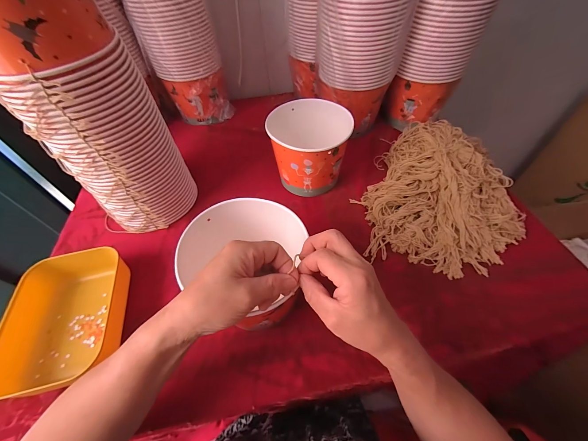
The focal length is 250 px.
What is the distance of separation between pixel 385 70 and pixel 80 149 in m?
0.560

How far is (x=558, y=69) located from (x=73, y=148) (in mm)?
2056

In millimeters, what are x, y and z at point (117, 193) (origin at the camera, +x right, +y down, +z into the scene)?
(-288, -44, 408)

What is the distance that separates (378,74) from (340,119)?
145 mm

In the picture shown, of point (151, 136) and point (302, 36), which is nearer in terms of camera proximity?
point (151, 136)

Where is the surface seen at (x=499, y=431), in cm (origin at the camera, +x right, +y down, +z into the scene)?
(21.7, 22.4, 26.5)

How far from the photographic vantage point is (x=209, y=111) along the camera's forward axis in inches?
26.96

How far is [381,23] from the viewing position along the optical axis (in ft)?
1.481

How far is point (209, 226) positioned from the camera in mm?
360

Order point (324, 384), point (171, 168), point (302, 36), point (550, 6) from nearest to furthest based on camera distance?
point (324, 384)
point (171, 168)
point (302, 36)
point (550, 6)

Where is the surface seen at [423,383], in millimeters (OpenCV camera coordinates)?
(124, 157, 241)

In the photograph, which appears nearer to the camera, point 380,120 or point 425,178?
point 425,178

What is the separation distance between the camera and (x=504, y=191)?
1.541 feet

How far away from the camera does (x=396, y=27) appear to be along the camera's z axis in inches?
18.20

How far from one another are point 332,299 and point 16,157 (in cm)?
67.1

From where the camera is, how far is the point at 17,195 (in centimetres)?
50.3

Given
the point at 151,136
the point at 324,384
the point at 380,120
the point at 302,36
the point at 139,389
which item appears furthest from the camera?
the point at 380,120

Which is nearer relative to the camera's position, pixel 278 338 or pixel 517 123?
pixel 278 338

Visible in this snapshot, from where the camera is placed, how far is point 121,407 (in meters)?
0.225

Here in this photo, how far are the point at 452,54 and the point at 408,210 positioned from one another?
33.6cm

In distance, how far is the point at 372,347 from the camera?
231mm

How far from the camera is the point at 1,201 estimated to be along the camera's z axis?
20.80 inches

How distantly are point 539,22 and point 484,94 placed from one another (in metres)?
0.866
